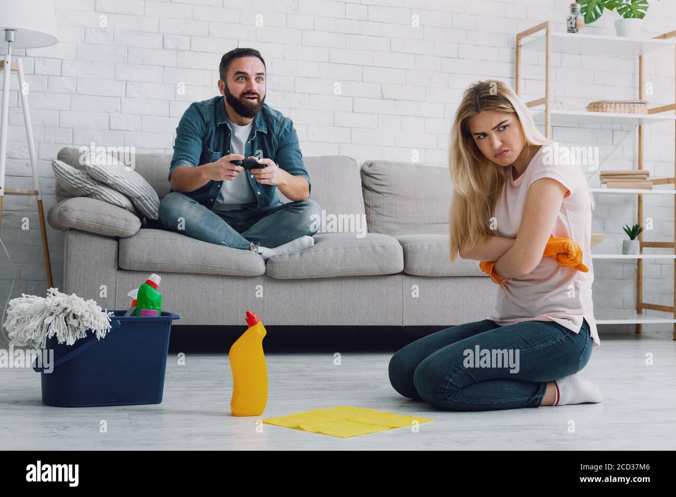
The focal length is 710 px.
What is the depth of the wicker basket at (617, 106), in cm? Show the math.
Edges: (586, 106), (647, 107)
Real span ≈ 32.1 cm
Span in the image = √((647 - 586)² + (107 - 106)²) = 61 px
Depth = focal length × real span / span in the image = 710 × 32.1 / 61 = 373.6 cm
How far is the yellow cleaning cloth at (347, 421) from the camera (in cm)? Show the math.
Edges: (261, 421), (431, 421)
Real span ≈ 39.0 cm
Span in the image = 431 - 261 = 170 px
Depth = focal length × real span / span in the image = 710 × 39.0 / 170 = 162.9 cm
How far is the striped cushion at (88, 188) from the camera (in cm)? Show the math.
Edges: (53, 173), (135, 211)
Real span ≈ 34.5 cm
Span in the image = √((135 - 53)² + (211 - 173)²) = 90 px
Depth = focal length × real span / span in the image = 710 × 34.5 / 90 = 272.2 cm
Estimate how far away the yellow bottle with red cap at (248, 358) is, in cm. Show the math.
Edges: (247, 311), (249, 417)
Real span ≈ 25.0 cm
Span in the image = √((249 - 247)² + (417 - 311)²) = 106 px
Depth = focal length × real span / span in the image = 710 × 25.0 / 106 = 167.5 cm
